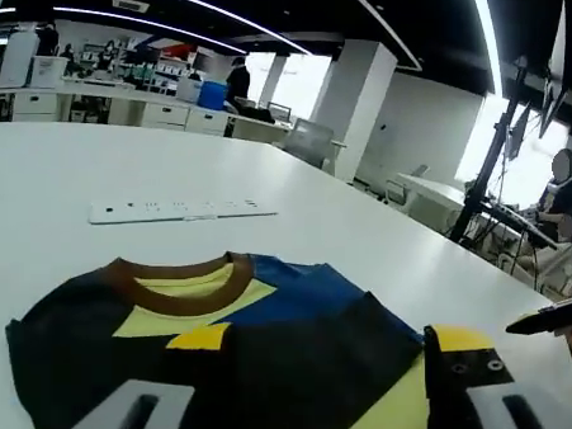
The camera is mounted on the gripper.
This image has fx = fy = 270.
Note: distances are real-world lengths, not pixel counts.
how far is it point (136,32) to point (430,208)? approx. 22.1 ft
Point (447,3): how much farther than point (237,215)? approx. 5.0 ft
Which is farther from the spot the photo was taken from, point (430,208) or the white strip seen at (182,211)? point (430,208)
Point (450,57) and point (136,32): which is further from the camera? point (136,32)
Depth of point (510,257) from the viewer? approx. 4.4 ft
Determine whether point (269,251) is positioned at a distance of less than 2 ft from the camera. yes
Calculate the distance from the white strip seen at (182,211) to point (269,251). approx. 0.4 ft
